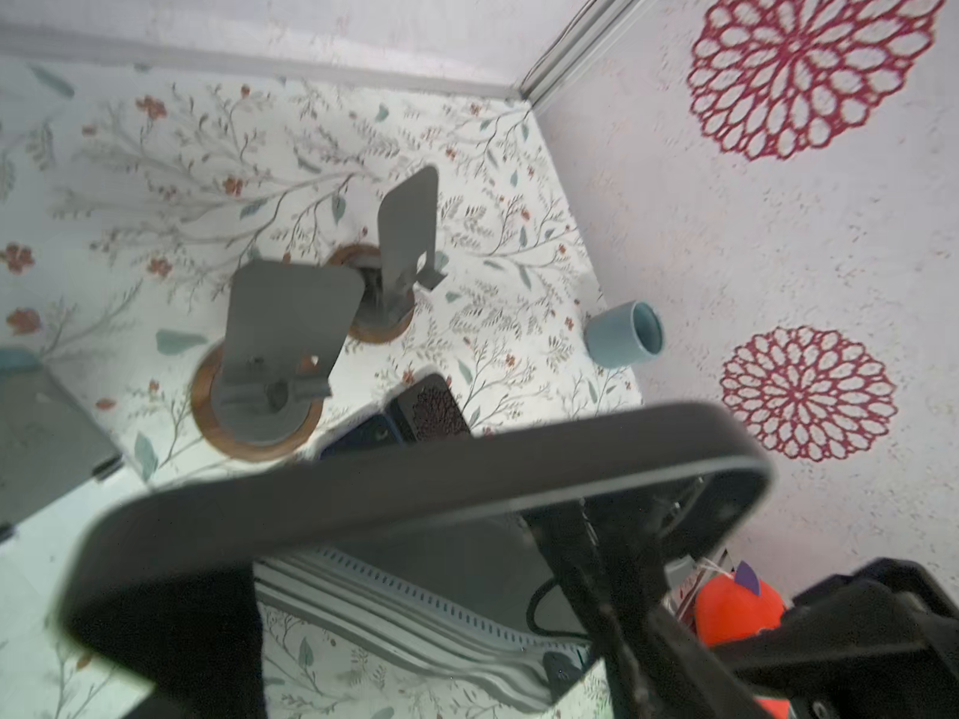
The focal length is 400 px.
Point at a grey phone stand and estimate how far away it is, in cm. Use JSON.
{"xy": [262, 378], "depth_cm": 25.8}
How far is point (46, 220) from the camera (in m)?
0.27
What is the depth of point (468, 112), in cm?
53.0
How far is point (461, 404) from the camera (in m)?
0.42
